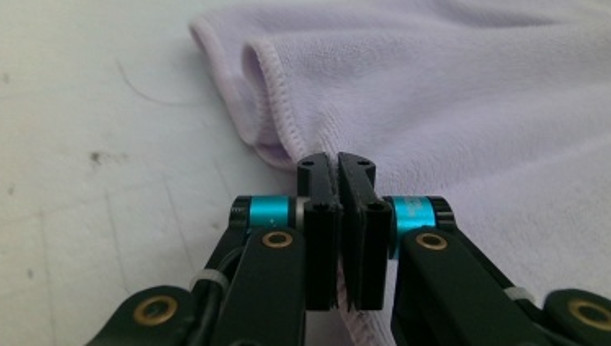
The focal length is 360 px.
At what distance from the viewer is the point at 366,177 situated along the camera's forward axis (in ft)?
0.30

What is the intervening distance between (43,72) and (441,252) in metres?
0.17

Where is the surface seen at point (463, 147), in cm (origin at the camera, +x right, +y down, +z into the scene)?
(6.7, -1.1, 15.1)

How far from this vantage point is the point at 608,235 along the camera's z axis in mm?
149

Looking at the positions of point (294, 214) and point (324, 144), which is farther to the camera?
point (324, 144)

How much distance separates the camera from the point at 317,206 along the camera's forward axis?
8.0 centimetres

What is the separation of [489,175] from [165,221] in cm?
13.2

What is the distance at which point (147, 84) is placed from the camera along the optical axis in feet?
0.50

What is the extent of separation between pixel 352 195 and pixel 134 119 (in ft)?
0.33

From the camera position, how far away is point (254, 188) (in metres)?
0.12

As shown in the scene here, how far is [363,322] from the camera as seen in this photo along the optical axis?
8.3 centimetres

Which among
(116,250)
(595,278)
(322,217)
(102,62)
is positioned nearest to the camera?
(322,217)

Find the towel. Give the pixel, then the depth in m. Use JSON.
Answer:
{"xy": [481, 93], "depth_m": 0.177}

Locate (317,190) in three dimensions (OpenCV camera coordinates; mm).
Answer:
(3, 4, 85)

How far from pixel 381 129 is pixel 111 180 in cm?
10.4

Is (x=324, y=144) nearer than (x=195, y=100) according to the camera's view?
Yes

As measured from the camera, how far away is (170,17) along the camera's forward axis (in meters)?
0.18

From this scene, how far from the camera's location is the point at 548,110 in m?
0.18
